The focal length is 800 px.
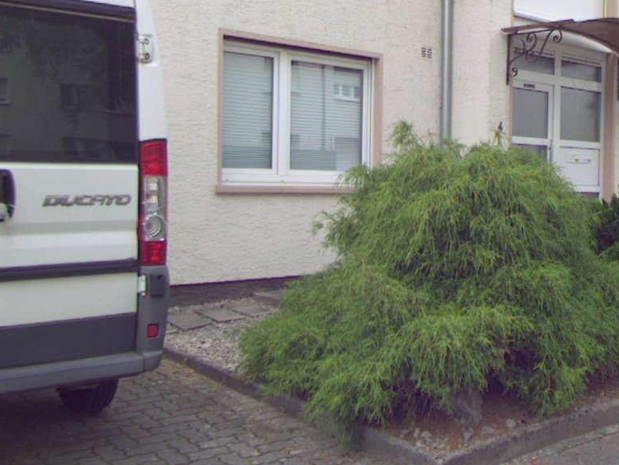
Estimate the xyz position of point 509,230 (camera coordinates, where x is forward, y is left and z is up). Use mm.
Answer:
(4442, -1141, 13)

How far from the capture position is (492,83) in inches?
336

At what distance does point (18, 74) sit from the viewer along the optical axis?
370 cm

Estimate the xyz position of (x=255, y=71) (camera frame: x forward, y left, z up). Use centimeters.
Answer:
(791, 51, 153)

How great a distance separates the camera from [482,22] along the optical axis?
860 cm

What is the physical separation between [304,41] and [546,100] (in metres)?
3.26

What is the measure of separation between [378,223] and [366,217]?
0.29 meters

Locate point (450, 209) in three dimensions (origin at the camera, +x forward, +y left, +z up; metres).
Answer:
(4.38, -0.79, 0.12)

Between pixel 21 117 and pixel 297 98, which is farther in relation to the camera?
pixel 297 98

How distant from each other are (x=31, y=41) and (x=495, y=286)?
257cm

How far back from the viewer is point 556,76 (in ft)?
30.5

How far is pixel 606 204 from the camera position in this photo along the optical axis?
20.6 ft

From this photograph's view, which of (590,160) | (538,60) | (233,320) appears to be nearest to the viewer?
(233,320)

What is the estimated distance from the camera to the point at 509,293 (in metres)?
4.30

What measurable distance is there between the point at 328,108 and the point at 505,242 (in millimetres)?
4327

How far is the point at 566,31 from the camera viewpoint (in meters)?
9.26

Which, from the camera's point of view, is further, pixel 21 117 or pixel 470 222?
pixel 470 222

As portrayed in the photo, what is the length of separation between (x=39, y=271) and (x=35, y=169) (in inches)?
17.4

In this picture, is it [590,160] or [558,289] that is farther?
[590,160]

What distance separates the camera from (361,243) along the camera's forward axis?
4906 mm

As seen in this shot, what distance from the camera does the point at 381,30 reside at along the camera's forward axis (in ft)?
27.8

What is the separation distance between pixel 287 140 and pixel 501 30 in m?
2.68

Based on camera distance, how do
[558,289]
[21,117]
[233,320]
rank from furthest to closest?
[233,320], [558,289], [21,117]
